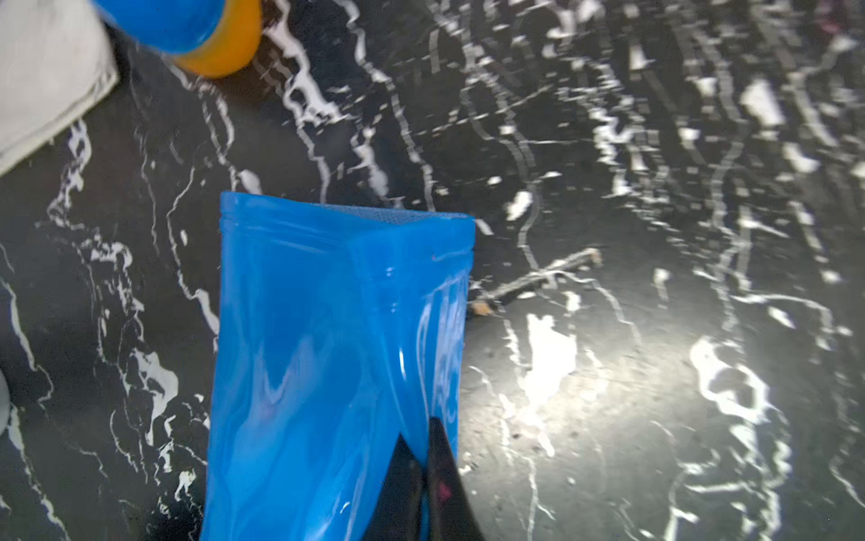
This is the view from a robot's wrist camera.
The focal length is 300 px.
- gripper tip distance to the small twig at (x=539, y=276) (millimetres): 95
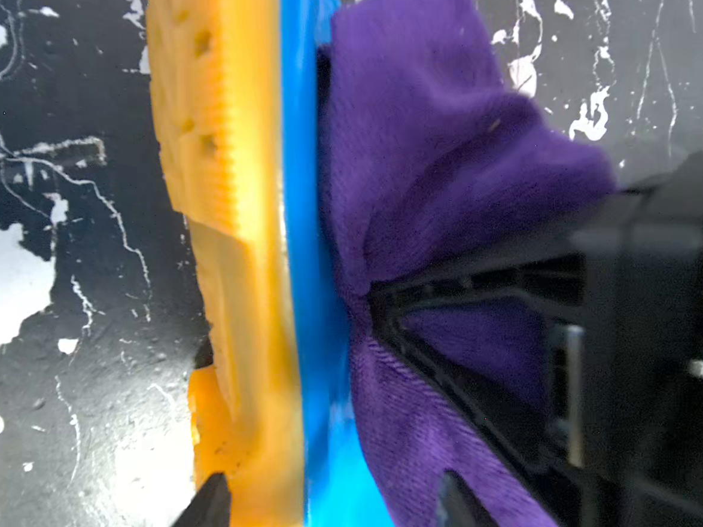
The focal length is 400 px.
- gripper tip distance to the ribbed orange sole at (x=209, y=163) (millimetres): 76
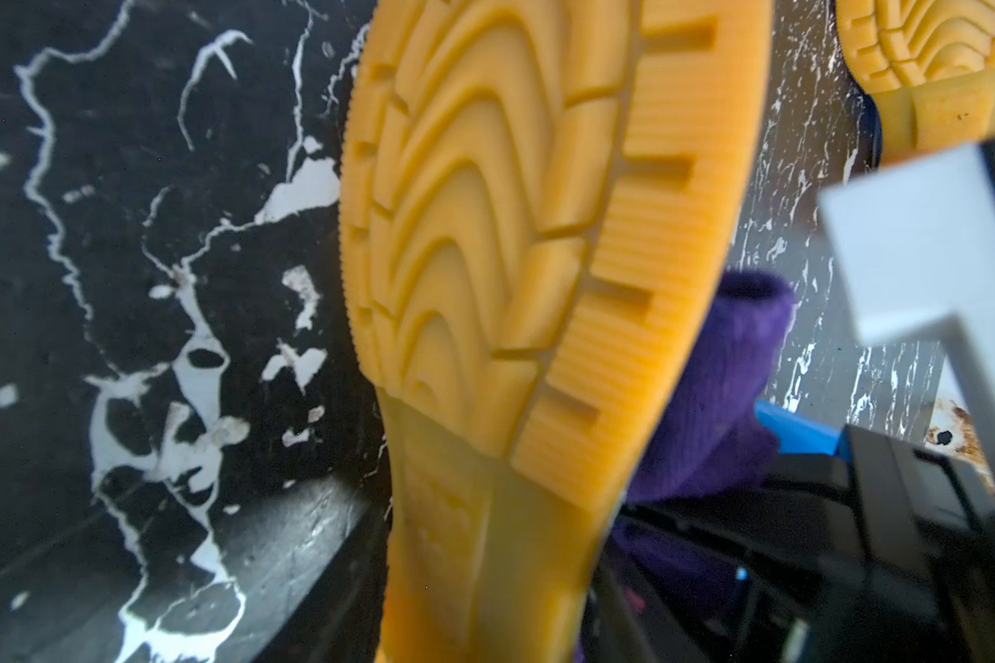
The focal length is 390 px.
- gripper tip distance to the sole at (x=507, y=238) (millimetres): 69
